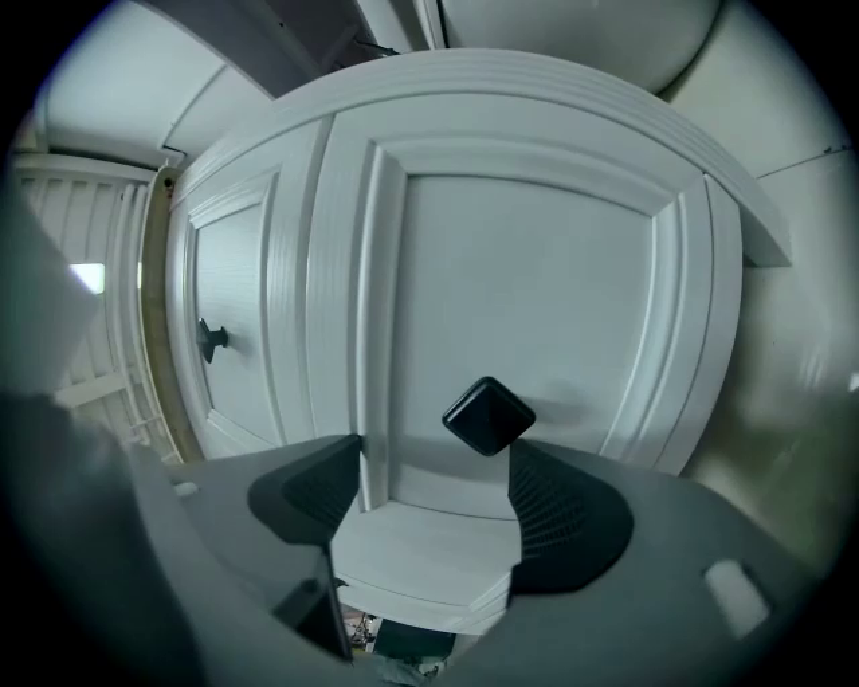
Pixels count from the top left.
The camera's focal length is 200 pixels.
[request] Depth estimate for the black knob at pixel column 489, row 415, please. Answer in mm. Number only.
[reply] 78
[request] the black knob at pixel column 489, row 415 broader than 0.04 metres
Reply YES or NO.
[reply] NO.
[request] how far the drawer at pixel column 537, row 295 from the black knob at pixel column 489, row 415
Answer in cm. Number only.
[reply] 5.1
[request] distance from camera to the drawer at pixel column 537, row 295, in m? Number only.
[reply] 0.073
